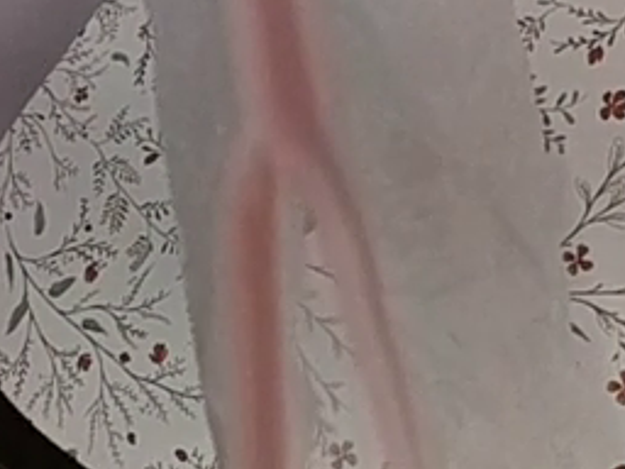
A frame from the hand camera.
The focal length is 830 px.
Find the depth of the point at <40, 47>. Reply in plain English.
Approximately 64.5 centimetres.
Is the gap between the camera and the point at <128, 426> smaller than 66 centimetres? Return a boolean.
True
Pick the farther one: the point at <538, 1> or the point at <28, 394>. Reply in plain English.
The point at <28, 394> is more distant.
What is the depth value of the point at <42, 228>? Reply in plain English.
That's 54.1 centimetres.
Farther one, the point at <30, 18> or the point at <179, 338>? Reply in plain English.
Looks like the point at <30, 18>.
